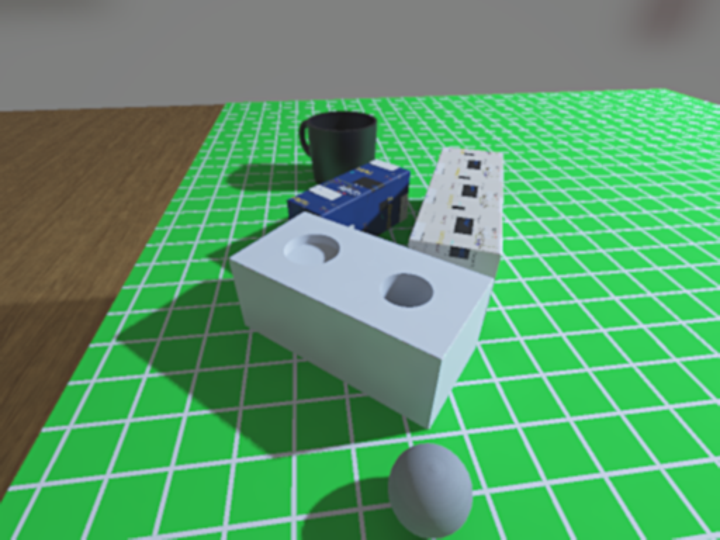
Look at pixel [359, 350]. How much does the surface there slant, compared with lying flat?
90 degrees
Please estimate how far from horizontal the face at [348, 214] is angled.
90 degrees
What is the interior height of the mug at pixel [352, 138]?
6.6 cm
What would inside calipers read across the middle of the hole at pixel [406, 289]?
3.3 cm
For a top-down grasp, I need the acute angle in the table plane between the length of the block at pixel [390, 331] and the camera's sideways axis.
34 degrees
